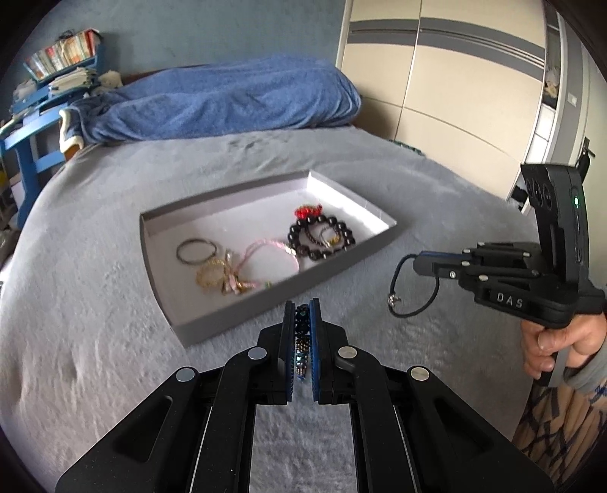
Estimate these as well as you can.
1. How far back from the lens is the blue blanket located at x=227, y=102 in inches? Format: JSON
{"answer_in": 30.2}
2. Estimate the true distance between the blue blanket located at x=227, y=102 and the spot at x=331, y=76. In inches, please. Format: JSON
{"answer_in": 20.3}
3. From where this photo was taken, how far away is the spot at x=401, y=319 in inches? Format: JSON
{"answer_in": 8.5}
